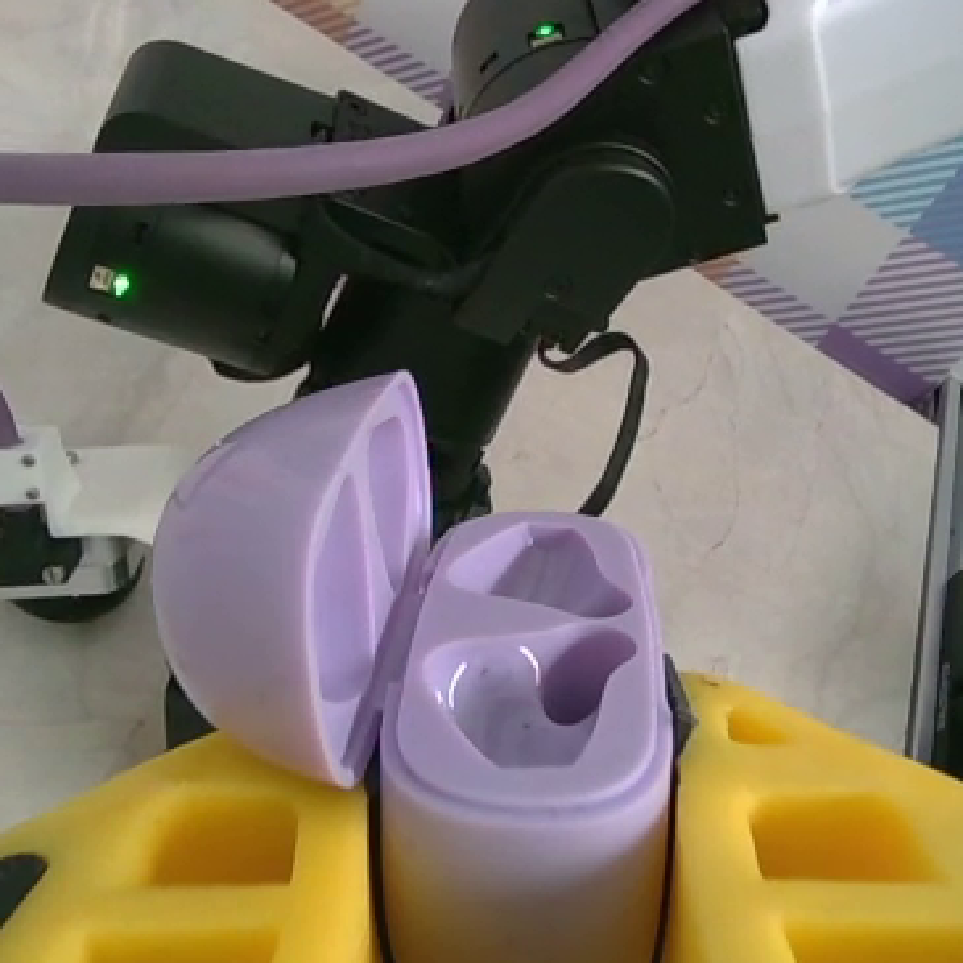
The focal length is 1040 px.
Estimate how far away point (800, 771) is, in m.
0.07
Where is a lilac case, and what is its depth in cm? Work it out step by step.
Position in the image: (494, 652)
Edges: (259, 418), (653, 931)
Span in the image = √((653 − 259)² + (931 − 418)²) = 647 px
Actual span ≈ 4.6 cm
Distance = focal length × actual span ÷ span in the image = 1040 × 4.6 ÷ 647 = 7.4 cm
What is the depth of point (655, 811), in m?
0.07
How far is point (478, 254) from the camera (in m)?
0.23
